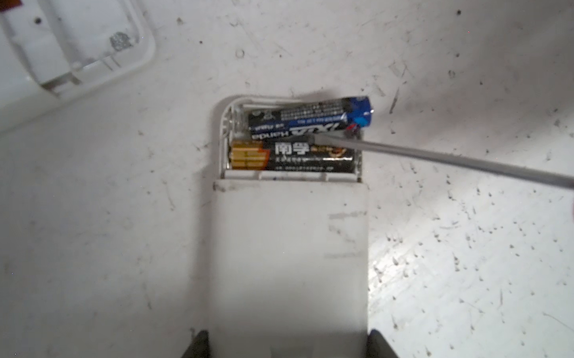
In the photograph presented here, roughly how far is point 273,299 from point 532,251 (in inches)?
4.80

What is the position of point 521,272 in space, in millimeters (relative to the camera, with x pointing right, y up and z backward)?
(106, -40, -119)

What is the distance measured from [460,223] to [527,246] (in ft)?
0.117

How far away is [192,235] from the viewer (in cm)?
9.7

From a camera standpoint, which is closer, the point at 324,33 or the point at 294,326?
the point at 294,326

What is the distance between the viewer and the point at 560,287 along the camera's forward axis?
0.400 ft

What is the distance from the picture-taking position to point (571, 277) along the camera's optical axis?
12.4 cm

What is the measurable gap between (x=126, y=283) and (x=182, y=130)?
5.4cm

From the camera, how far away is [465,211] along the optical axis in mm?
117

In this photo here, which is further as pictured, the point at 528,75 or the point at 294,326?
the point at 528,75

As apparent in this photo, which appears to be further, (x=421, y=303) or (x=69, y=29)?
(x=421, y=303)

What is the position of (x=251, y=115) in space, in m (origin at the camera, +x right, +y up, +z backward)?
(-0.012, 0.020, -0.092)

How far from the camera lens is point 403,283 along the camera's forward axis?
0.360 feet

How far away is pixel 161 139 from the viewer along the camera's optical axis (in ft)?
0.321

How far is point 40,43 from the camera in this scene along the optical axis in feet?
0.269

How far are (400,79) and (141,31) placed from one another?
0.101 metres

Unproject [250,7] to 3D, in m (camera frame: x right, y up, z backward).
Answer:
(-0.014, 0.062, -0.107)

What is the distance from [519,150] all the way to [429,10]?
72 millimetres

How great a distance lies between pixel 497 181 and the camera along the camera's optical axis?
0.395 feet

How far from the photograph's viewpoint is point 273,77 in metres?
0.106

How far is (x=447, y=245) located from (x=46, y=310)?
0.152 metres
